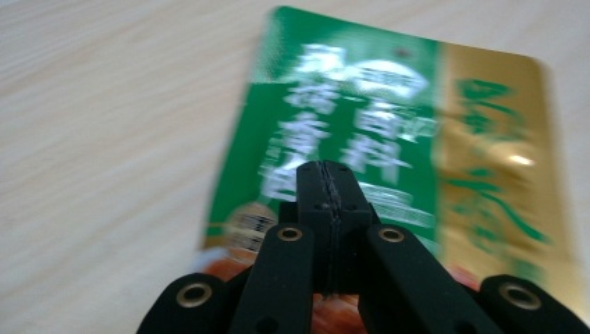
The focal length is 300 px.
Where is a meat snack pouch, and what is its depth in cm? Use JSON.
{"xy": [419, 109], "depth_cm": 16.0}
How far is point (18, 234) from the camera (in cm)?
14.3
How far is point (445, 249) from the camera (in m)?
0.123
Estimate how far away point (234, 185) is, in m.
0.142
